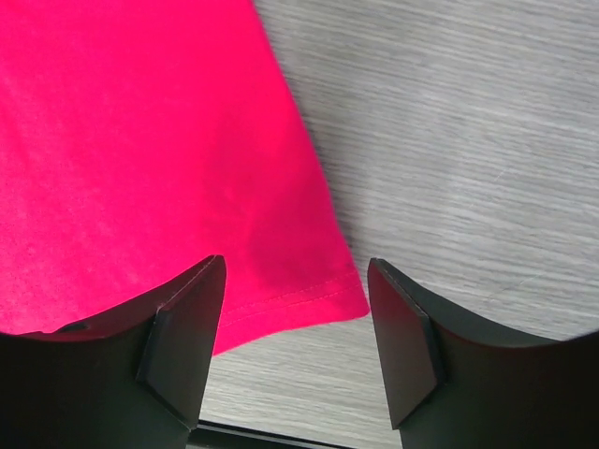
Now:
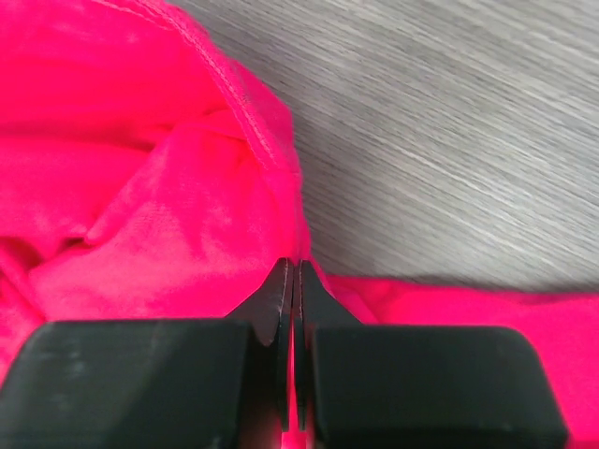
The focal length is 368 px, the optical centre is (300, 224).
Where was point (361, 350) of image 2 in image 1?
on the gripper
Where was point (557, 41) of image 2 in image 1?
out of view
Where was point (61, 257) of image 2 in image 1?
out of view
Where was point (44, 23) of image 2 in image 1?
out of view
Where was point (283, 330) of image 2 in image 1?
on the gripper
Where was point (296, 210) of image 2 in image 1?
moved
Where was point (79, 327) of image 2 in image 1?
on the gripper
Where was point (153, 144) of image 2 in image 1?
out of view
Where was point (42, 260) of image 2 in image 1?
out of view
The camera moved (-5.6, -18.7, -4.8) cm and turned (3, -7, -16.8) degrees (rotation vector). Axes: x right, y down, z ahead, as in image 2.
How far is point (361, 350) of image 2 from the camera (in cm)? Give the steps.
Same point in image 1: it moves with the camera, so can't triangulate
Estimated depth ~ 3.3 cm
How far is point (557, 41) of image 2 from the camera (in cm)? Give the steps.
Same point in image 1: out of view, so can't triangulate
Estimated depth ~ 15.2 cm
